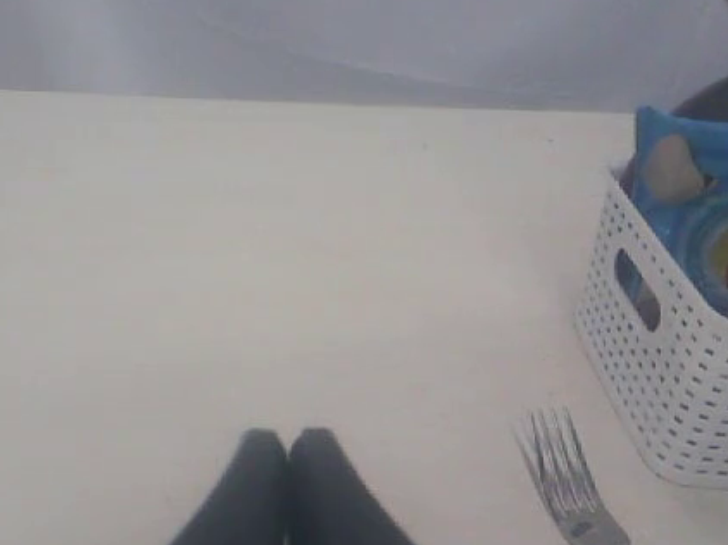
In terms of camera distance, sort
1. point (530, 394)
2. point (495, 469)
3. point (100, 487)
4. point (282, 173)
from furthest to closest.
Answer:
point (282, 173)
point (530, 394)
point (495, 469)
point (100, 487)

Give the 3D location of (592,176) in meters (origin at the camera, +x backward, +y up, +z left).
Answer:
(-0.628, 0.069, -0.163)

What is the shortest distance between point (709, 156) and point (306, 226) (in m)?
0.223

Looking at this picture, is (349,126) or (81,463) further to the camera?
(349,126)

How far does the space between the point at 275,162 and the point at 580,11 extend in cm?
35.4

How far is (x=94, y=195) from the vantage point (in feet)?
1.661

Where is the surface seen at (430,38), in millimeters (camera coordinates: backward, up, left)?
(-760, 206, -58)

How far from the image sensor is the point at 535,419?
1.319 ft

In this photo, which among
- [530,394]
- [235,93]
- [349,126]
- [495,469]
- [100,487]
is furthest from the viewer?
[235,93]

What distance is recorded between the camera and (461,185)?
58.8cm

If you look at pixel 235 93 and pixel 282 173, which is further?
pixel 235 93

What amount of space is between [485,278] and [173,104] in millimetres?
283

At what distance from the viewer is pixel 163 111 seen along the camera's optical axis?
61.7 cm

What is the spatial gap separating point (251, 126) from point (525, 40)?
295mm

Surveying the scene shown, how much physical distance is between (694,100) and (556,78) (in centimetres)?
40.5

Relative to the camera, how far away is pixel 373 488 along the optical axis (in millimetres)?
350

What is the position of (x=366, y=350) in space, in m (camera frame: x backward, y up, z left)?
(-0.425, -0.039, -0.001)

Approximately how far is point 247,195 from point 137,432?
21.5 cm

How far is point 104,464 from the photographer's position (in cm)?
33.8

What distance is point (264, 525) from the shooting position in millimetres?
87

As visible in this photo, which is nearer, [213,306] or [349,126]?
[213,306]

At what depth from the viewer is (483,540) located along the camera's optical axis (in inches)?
13.32

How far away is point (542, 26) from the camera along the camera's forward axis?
30.47 inches
